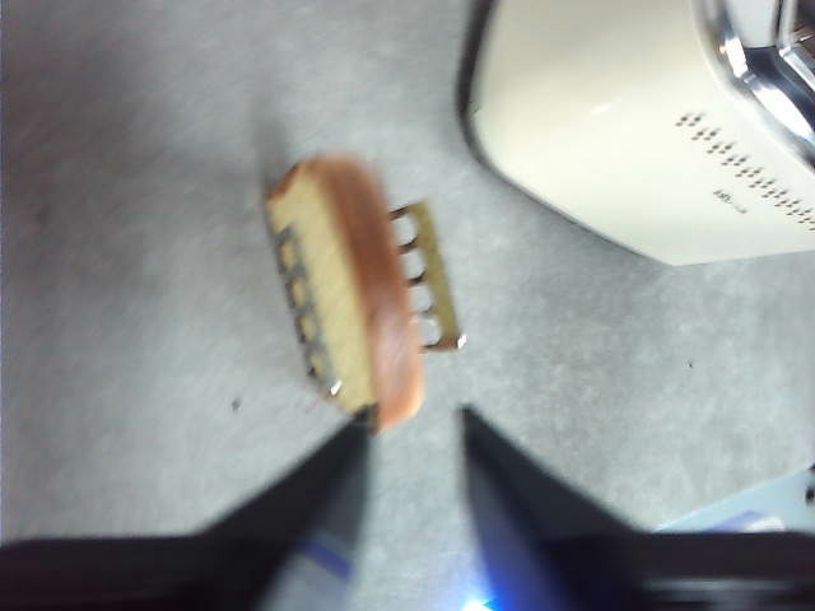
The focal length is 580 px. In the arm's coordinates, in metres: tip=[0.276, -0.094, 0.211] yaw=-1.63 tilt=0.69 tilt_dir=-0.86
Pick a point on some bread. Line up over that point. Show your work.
Bread: pixel (347, 288)
Where the gripper would land: (220, 400)
Offset right in the picture ≈ 0.021 m
Offset up in the picture ≈ 0.046 m
Picture right, in the arm's axes = (cos(yaw), sin(yaw)) = (cos(-1.63), sin(-1.63)) = (-0.059, -0.998)
Picture up, in the arm's axes = (-sin(yaw), cos(yaw)) = (0.998, -0.059)
Move = offset right × picture right + offset up × picture up = 0.021 × (-0.059, -0.998) + 0.046 × (0.998, -0.059) = (0.045, -0.024) m
New position = tip + move = (0.276, -0.094) + (0.045, -0.024) = (0.321, -0.118) m
Length of the move = √(0.045² + (-0.024)²) = 0.051 m
Lined up to begin with (within 0.02 m)? 0.051 ≥ 0.02, so no
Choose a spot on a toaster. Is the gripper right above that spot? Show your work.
Toaster: pixel (611, 127)
Where the gripper would land: (220, 400)
Offset right in the picture ≈ 0.164 m
Offset up in the picture ≈ 0.136 m
Picture right, in the arm's axes = (cos(yaw), sin(yaw)) = (cos(-1.63), sin(-1.63)) = (-0.059, -0.998)
Picture up, in the arm's axes = (-sin(yaw), cos(yaw)) = (0.998, -0.059)
Move = offset right × picture right + offset up × picture up = 0.164 × (-0.059, -0.998) + 0.136 × (0.998, -0.059) = (0.126, -0.172) m
New position = tip + move = (0.276, -0.094) + (0.126, -0.172) = (0.402, -0.266) m
Length of the move = √(0.126² + (-0.172)²) = 0.213 m
Lined up (within 0.02 m)? 0.213 ≥ 0.02, so no
